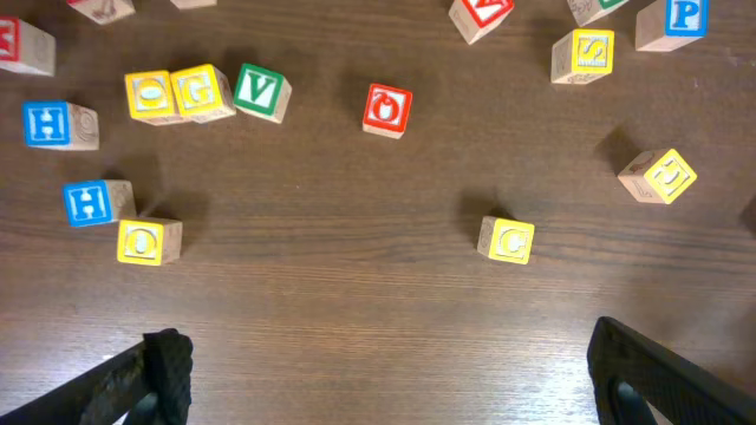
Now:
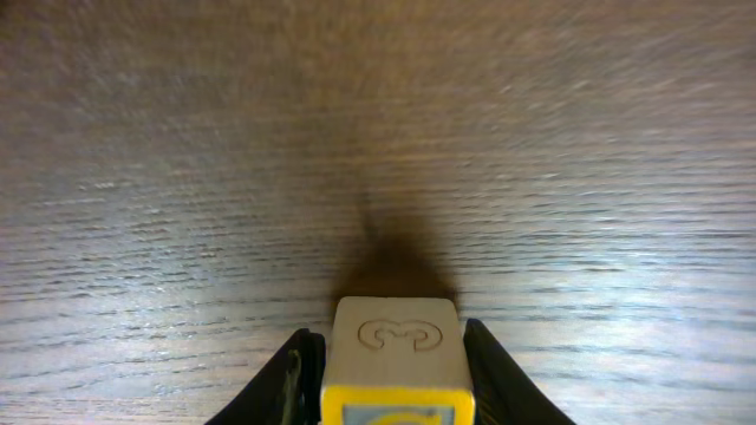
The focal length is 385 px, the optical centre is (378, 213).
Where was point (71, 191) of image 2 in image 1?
[407, 184]
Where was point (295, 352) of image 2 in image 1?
on the gripper
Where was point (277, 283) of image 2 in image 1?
[467, 221]
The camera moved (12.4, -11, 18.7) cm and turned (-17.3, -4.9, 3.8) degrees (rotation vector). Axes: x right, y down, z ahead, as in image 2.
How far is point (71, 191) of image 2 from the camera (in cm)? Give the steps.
In image 1: (407, 184)
Lens distortion: small
With the camera's turn undone = (407, 184) rotated by (17.3, 4.9, -3.8) degrees = (438, 56)
Parallax in x = 438 - 71 = 367 px
Pixels from centre = 438 - 378 = 60 px
Depth = (focal length * move right - pixels from centre * move ahead) / parallax = (385 * 12.4 - 60 * 18.7) / 367 = (4774 - 1122) / 367 = 3652 / 367 = 10.0 cm
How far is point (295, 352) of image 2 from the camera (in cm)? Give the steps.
In image 1: it moves with the camera, so can't triangulate
Estimated depth: about 7.9 cm
